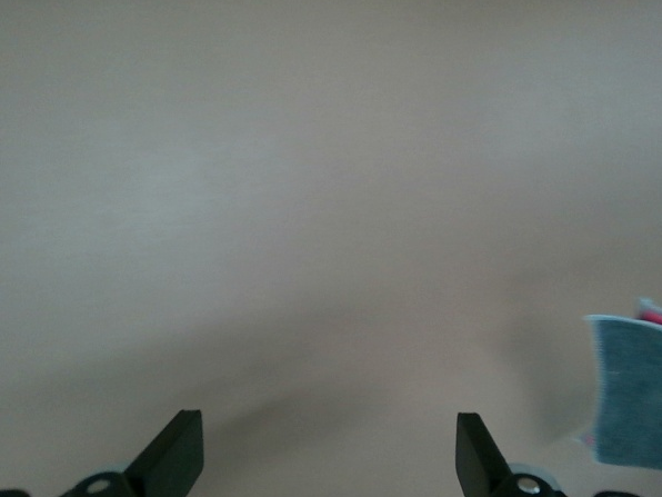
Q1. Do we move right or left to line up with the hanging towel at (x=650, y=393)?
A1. Right, I think.

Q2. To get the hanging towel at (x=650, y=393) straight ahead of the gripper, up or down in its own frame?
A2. The gripper should go down.

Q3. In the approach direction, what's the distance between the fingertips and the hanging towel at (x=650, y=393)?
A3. Approximately 17 centimeters.

